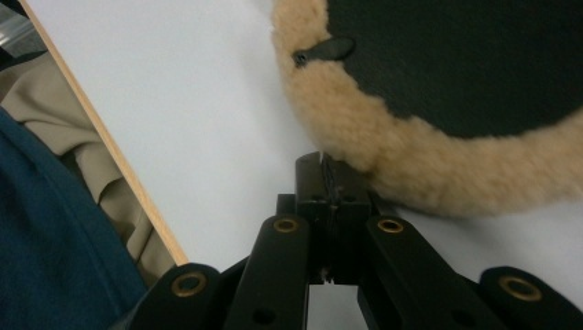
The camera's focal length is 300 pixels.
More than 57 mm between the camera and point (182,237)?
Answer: yes
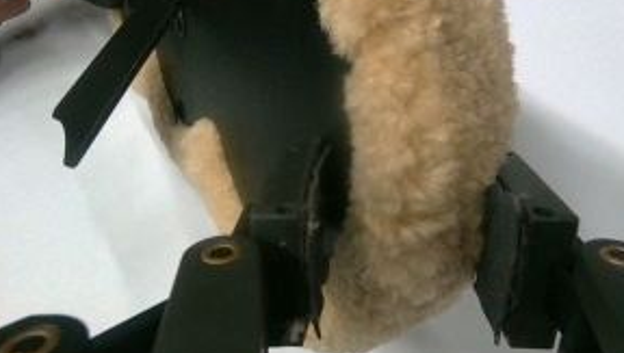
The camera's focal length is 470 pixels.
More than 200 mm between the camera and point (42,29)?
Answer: yes
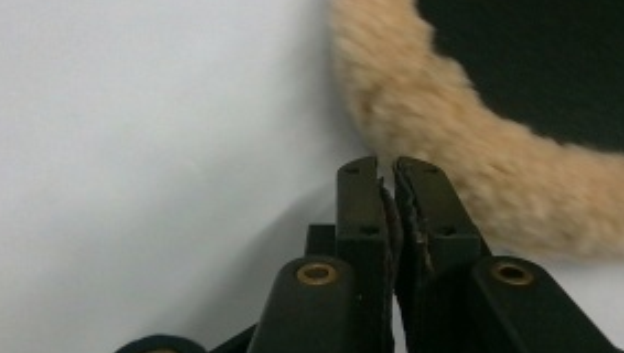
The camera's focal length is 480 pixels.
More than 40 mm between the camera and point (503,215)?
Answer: yes
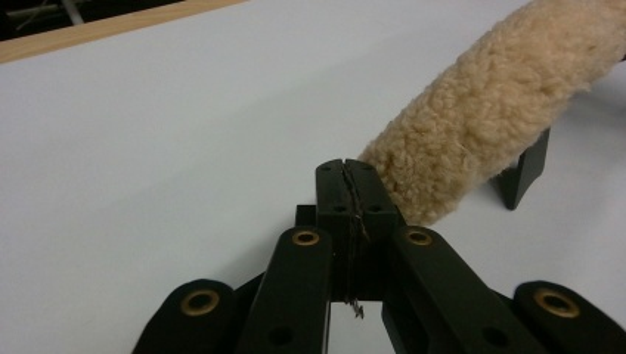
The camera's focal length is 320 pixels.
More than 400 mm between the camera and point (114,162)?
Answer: no
